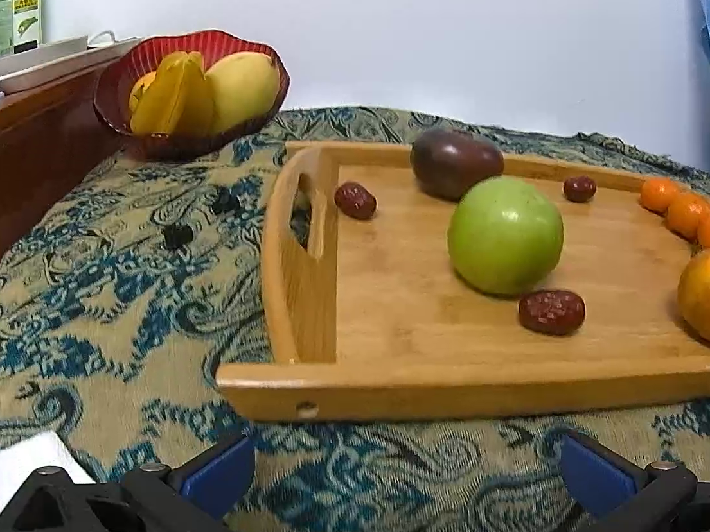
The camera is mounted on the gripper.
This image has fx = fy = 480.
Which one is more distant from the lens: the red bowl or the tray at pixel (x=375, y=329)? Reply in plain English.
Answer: I think the red bowl.
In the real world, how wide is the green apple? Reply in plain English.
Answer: Something like 55 millimetres.
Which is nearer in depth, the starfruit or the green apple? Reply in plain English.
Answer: The green apple is the nearer one.
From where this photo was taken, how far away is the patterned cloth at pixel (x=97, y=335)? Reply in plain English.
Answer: I'd say 207 millimetres.
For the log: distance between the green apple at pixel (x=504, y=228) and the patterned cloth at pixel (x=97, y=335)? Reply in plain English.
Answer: Around 210 millimetres.
